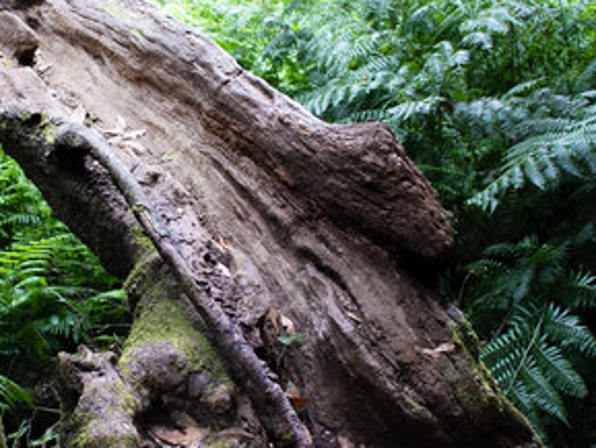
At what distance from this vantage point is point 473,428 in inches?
103

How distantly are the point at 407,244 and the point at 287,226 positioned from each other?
0.47m

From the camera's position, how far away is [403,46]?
4.80 meters

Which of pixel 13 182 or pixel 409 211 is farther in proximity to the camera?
pixel 13 182

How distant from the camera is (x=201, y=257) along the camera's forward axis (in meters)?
2.77

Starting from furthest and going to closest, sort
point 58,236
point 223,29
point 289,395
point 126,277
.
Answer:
1. point 223,29
2. point 58,236
3. point 126,277
4. point 289,395

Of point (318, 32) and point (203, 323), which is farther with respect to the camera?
point (318, 32)

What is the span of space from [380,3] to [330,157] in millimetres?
2719

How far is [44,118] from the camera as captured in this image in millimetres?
3192

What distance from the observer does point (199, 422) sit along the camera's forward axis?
7.51ft

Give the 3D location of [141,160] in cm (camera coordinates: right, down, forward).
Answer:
(-68, -28, 319)

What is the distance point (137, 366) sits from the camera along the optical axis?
2.28 m

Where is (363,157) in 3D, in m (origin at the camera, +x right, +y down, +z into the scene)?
(0.23, -0.24, 2.78)

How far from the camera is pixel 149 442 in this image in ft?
7.07

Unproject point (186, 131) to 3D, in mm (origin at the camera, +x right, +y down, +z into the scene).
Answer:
(-511, -422, 3356)

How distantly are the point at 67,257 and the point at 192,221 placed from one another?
1243 millimetres

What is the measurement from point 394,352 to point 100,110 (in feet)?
5.95

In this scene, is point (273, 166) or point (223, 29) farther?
point (223, 29)

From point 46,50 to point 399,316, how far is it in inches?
90.7

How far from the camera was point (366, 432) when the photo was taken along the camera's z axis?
102 inches

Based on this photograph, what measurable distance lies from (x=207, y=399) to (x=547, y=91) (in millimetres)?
2560

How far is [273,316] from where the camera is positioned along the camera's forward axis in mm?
2684

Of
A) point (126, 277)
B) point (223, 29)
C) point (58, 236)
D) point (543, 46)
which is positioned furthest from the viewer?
point (223, 29)
